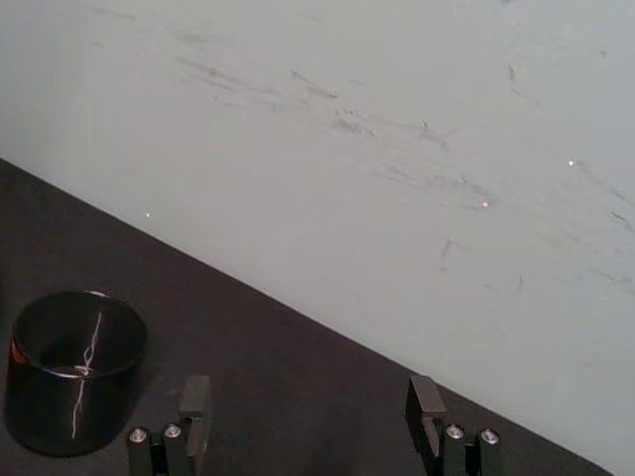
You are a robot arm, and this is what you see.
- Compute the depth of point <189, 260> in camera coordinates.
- roughly 44.2 cm
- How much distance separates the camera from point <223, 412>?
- roughly 30.5 cm
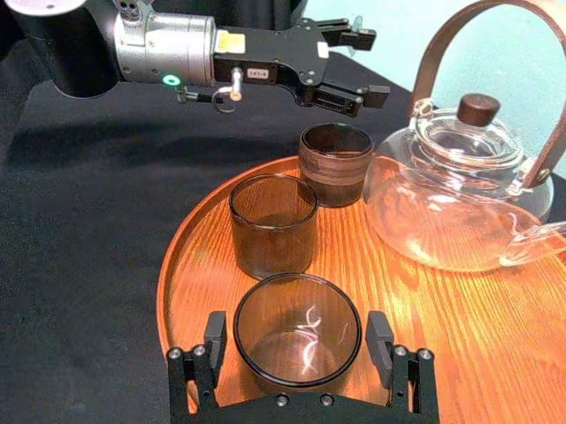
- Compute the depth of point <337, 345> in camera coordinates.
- roughly 19.4 cm
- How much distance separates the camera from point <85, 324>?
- roughly 25.0 cm
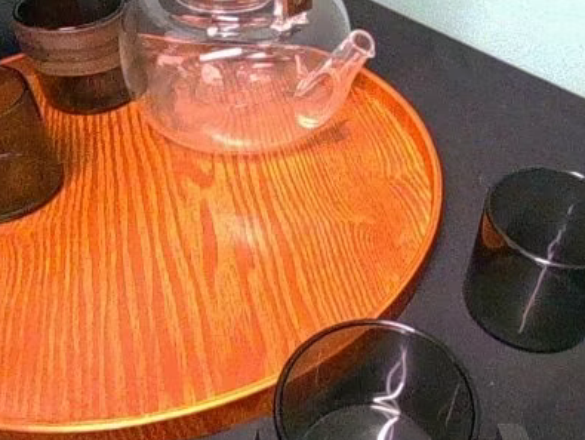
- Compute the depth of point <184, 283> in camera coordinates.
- roughly 29.7 cm
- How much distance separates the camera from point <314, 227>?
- roughly 32.2 cm
